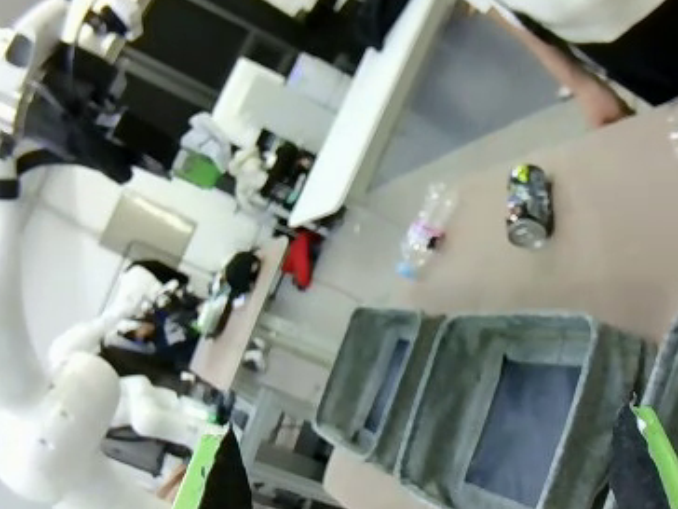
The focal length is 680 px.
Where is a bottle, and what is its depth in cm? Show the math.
Position in the image: (429, 230)
Edge pixels: (404, 277), (448, 186)
Apparent size = sqrt((448 - 404)^2 + (277 - 186)^2) = 101 px
True size ≈ 17.4 cm
Distance = focal length * true size / apparent size = 680 * 17.4 / 101 = 117.1 cm
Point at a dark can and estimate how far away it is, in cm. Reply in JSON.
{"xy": [531, 213], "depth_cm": 85.4}
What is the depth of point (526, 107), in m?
3.180
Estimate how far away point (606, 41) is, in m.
0.823
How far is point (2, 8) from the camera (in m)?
3.203
